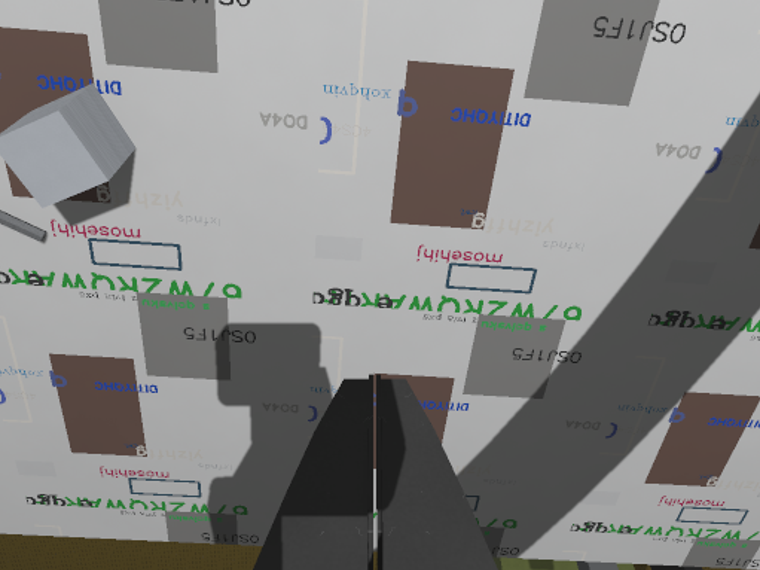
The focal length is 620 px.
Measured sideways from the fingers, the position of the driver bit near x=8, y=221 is 20.6 cm to the left.
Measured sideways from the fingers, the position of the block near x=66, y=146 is 14.4 cm to the left.
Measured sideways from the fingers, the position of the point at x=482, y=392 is 7.3 cm to the right.
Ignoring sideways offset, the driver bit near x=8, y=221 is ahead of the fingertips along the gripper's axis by 19.3 cm.
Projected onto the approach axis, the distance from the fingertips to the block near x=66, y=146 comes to 15.9 cm.
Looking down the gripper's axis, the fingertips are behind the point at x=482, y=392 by 19.9 cm.
